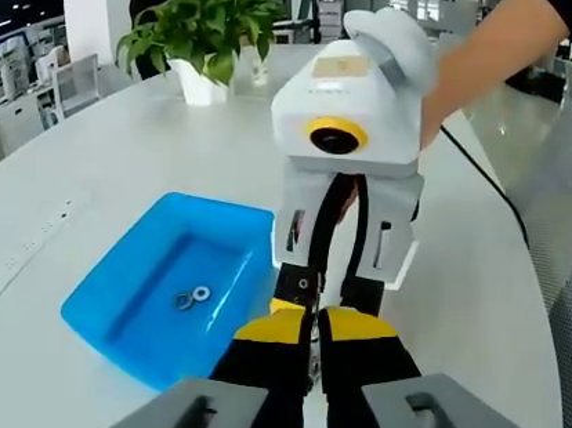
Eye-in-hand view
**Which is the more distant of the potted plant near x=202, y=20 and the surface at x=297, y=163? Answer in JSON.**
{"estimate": "potted plant near x=202, y=20"}

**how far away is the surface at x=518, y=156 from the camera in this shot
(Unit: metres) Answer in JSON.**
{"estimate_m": 1.978}

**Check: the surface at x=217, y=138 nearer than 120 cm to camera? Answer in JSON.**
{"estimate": true}

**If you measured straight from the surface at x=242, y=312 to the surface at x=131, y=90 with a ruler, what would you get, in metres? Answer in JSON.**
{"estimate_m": 1.062}

